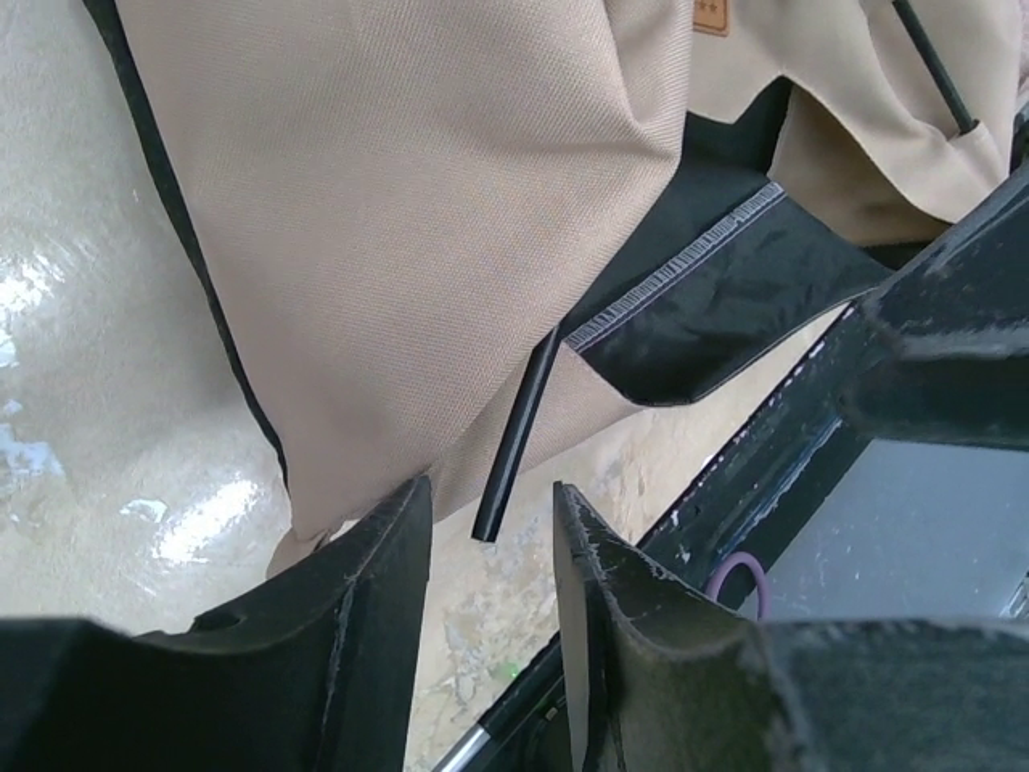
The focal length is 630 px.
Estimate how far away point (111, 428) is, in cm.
23.2
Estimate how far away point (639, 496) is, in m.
0.39
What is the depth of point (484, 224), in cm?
13.7
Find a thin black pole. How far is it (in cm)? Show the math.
Position in the image: (541, 361)
Endpoints: (481, 541), (549, 333)
Apparent span = sqrt((549 - 481)^2 + (541 - 333)^2) = 219 px
Real span: about 5.1 cm
Distance = focal length * real span / apparent span = 630 * 5.1 / 219 = 14.7 cm
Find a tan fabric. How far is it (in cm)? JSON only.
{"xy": [848, 52], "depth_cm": 29.8}
